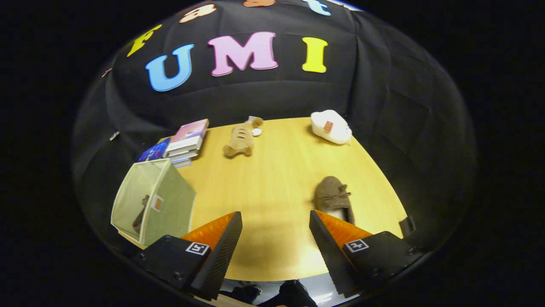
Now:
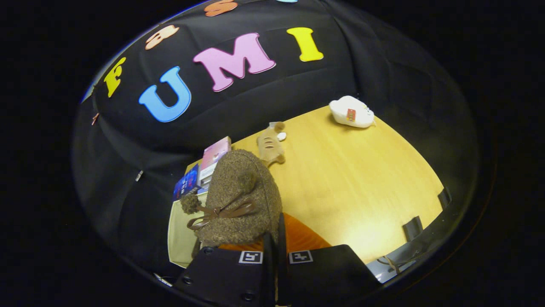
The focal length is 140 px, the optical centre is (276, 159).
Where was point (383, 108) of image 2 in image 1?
[365, 132]
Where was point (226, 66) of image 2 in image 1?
[232, 56]
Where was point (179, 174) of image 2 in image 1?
[149, 145]
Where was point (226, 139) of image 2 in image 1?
[205, 121]
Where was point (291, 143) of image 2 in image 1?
[264, 141]
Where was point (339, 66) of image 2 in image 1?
[338, 83]
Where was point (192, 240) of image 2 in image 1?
[138, 208]
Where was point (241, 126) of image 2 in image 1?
[223, 114]
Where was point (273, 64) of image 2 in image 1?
[275, 65]
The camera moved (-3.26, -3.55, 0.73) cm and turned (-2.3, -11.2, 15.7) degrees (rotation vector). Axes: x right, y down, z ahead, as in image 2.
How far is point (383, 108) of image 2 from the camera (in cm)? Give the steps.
Match in image 1: (365, 132)
Lens distortion: too large to triangulate
Depth by eye ≈ 68.4 cm
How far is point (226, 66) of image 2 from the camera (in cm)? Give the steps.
Match in image 1: (232, 56)
Lens distortion: too large to triangulate
Depth by eye ≈ 50.9 cm
